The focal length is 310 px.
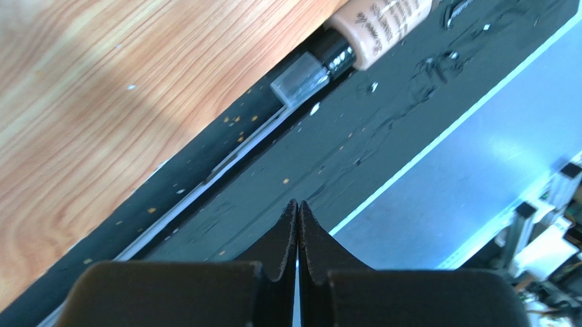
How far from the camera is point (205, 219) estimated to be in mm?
192

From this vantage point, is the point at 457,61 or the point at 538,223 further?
the point at 538,223

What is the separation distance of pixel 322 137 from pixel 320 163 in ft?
0.07

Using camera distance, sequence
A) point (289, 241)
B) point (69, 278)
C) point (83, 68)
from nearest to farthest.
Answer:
point (289, 241)
point (83, 68)
point (69, 278)

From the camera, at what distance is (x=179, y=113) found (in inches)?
5.79

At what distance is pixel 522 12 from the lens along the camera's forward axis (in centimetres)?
21.8

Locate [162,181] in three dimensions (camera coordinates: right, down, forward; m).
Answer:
(-0.075, 0.011, 0.181)

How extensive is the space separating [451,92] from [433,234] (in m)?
0.24

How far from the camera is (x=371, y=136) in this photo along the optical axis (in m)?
0.22

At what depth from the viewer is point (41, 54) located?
0.11 meters

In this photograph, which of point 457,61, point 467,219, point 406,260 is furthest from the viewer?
point 467,219

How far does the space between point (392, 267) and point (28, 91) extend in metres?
0.40

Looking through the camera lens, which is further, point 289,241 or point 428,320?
point 289,241

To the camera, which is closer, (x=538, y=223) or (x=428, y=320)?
(x=428, y=320)

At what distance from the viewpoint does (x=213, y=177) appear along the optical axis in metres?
0.20

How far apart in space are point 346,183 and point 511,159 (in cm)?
28.2

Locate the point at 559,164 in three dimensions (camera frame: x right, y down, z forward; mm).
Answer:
(465, 2, 512)

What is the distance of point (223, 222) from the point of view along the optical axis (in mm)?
202

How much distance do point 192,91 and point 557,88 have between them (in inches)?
15.18

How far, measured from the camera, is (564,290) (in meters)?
0.65

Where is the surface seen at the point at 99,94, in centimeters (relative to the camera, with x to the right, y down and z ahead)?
(-7.8, -2.8, 12.7)

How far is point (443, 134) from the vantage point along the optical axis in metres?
0.27

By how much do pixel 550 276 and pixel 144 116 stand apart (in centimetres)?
89.3
